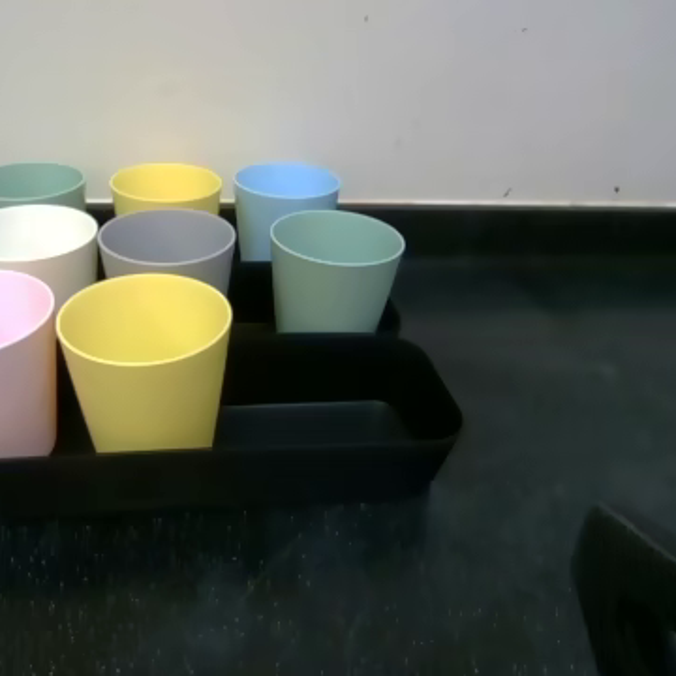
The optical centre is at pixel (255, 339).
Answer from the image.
Give three numbers, x, y, z, in inches: the position of the yellow cup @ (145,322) relative to the camera, with axes x right, y down, z forward.
=> (-2.1, -0.3, 11.7)
